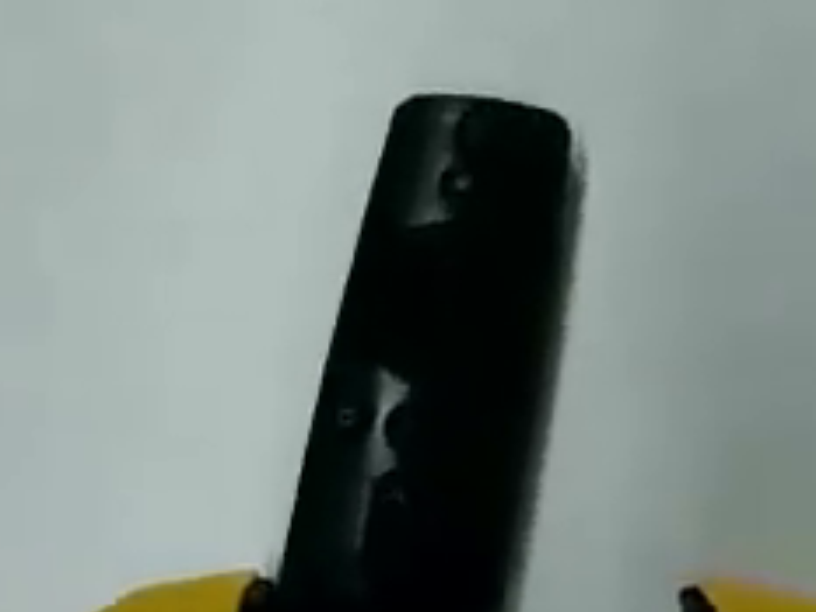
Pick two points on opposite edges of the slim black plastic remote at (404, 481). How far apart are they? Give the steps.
Actual size ≈ 4.0 cm
Edge pixels: (307, 460), (526, 509)
Size in the image = √((526 - 307)² + (509 - 460)²) = 224 px
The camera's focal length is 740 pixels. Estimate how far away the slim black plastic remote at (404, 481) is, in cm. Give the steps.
Depth = focal length × actual size / size in the image = 740 × 4.0 / 224 = 13.2 cm
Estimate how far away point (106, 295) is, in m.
0.15
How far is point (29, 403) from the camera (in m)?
0.14
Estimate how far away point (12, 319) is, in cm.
14.9
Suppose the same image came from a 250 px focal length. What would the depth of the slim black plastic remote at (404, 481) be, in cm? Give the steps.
Depth = focal length × actual size / size in the image = 250 × 4.0 / 224 = 4.5 cm
